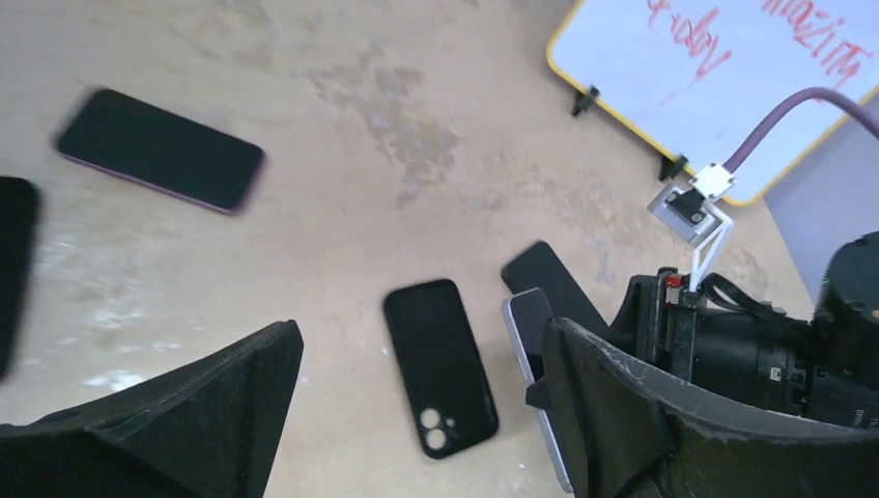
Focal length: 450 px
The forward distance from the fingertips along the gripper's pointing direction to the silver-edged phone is 12 cm.
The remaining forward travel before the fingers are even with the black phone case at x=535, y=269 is 22 cm.
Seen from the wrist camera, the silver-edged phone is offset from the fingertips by 7 cm to the right.
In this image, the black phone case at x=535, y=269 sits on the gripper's right.
